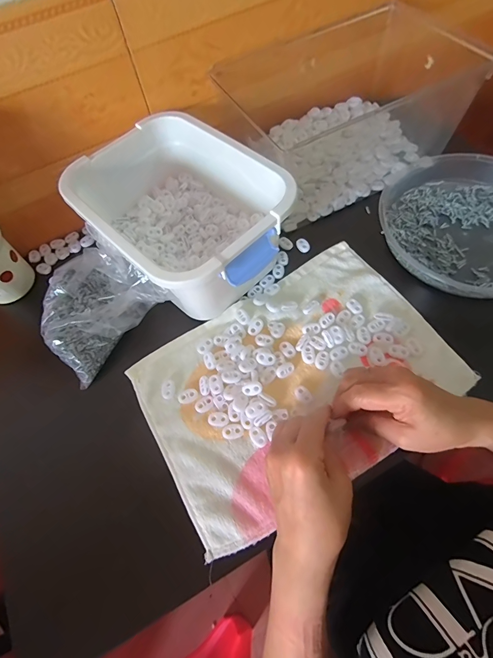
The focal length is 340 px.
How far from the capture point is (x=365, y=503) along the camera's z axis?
1.505 feet

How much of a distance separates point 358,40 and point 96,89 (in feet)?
1.31

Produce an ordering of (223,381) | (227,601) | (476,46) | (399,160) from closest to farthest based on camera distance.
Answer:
(223,381), (476,46), (399,160), (227,601)

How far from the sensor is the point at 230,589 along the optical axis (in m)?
0.99

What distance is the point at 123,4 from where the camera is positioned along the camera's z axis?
1.189ft

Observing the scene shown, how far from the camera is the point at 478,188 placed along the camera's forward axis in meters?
0.50

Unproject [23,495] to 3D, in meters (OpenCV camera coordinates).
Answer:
(-0.258, 0.192, 0.396)

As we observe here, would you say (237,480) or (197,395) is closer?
(237,480)

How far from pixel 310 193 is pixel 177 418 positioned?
14.64 inches

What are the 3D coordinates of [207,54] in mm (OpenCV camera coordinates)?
(-50, -350, 436)

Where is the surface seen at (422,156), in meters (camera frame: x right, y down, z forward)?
(0.274, -0.268, 0.533)

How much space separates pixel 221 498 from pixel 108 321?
23.6 centimetres

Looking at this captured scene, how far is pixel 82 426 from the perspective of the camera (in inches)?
19.59

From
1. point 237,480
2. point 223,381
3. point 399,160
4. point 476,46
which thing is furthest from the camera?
point 399,160

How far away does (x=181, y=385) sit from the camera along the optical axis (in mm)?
395

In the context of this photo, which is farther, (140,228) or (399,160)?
(399,160)

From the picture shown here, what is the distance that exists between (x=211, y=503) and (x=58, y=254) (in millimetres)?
416

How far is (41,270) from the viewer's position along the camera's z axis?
1.645 feet

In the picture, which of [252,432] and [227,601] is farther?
[227,601]

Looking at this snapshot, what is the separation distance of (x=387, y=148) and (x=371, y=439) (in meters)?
0.45

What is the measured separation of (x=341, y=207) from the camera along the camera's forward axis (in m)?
0.50

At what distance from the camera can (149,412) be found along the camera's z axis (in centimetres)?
38.3

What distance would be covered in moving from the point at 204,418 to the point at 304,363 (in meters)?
0.13
